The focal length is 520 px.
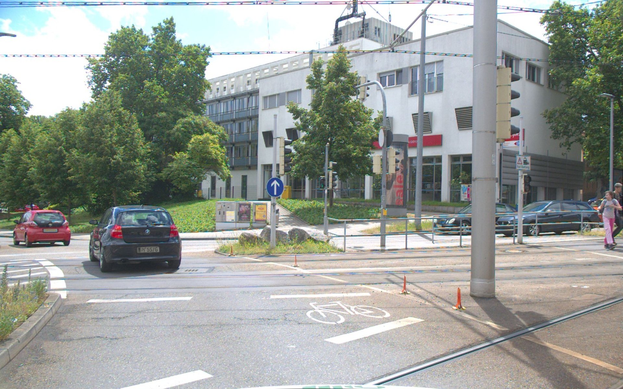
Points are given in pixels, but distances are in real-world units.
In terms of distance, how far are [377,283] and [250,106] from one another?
198ft

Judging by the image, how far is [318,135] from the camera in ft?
115

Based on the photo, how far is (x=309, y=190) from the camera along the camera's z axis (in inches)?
1942

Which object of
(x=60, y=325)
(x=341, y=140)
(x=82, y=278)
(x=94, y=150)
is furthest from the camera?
(x=94, y=150)

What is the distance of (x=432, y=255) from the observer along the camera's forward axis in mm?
14376

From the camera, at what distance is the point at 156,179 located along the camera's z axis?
50041mm

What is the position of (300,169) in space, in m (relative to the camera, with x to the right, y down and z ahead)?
(-1.10, -1.38, 34.88)

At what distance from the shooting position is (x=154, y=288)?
10.0 m

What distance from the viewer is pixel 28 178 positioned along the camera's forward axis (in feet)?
153

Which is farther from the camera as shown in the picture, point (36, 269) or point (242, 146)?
point (242, 146)

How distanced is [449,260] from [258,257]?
5533 millimetres

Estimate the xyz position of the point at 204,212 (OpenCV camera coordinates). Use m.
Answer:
(-8.41, 1.48, 39.27)

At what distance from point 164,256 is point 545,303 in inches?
287

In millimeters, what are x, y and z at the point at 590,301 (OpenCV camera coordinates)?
(4125, 1580, 7893)

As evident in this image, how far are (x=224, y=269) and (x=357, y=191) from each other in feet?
117

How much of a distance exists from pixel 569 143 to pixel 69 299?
36.5m

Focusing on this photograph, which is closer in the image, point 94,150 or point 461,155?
point 94,150

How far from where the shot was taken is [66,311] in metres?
7.85

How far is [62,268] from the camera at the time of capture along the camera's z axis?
44.1ft

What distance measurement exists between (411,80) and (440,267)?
31347 millimetres

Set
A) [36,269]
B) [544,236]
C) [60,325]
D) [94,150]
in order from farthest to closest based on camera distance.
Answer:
[94,150] > [544,236] > [36,269] > [60,325]

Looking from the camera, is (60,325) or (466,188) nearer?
(60,325)

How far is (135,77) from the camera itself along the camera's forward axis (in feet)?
203
